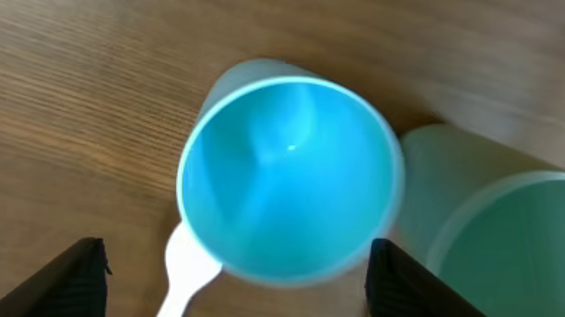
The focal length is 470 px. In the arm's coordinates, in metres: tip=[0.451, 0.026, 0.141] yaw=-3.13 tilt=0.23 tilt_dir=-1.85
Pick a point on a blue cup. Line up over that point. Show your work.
Blue cup: pixel (291, 167)
Spot straight below the gripper: (219, 92)
Offset right in the image ≈ 0.037 m
Offset up in the image ≈ -0.037 m
Image right, in the arm's axes = (cos(yaw), sin(yaw)) = (cos(-3.13), sin(-3.13)) = (-1.000, -0.012)
Image up, in the arm's axes = (-sin(yaw), cos(yaw)) = (0.012, -1.000)
Move = offset right × image right + offset up × image up = 0.037 × (-1.000, -0.012) + (-0.037) × (0.012, -1.000) = (-0.037, 0.037) m
Goal = tip + move = (0.451, 0.026) + (-0.037, 0.037) = (0.414, 0.063) m
Length of the move = √((-0.037)² + 0.037²) = 0.052 m
Already lined up (within 0.02 m)? 0.052 ≥ 0.02, so no
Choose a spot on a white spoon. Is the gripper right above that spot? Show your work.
White spoon: pixel (195, 268)
Spot straight below the gripper: (219, 92)
Offset right in the image ≈ -0.013 m
Offset up in the image ≈ -0.097 m
Image right, in the arm's axes = (cos(yaw), sin(yaw)) = (cos(-3.13), sin(-3.13)) = (-1.000, -0.012)
Image up, in the arm's axes = (-sin(yaw), cos(yaw)) = (0.012, -1.000)
Move = offset right × image right + offset up × image up = -0.013 × (-1.000, -0.012) + (-0.097) × (0.012, -1.000) = (0.012, 0.097) m
Goal = tip + move = (0.451, 0.026) + (0.012, 0.097) = (0.463, 0.123) m
Length of the move = √(0.012² + 0.097²) = 0.098 m
Lined up (within 0.02 m)? 0.098 ≥ 0.02, so no
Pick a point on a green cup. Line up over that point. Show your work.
Green cup: pixel (519, 230)
Spot straight below the gripper: (219, 92)
Offset right in the image ≈ 0.141 m
Offset up in the image ≈ -0.060 m
Image right, in the arm's axes = (cos(yaw), sin(yaw)) = (cos(-3.13), sin(-3.13)) = (-1.000, -0.012)
Image up, in the arm's axes = (-sin(yaw), cos(yaw)) = (0.012, -1.000)
Move = offset right × image right + offset up × image up = 0.141 × (-1.000, -0.012) + (-0.060) × (0.012, -1.000) = (-0.142, 0.058) m
Goal = tip + move = (0.451, 0.026) + (-0.142, 0.058) = (0.309, 0.084) m
Length of the move = √((-0.142)² + 0.058²) = 0.153 m
Already lined up (within 0.02 m)? 0.153 ≥ 0.02, so no
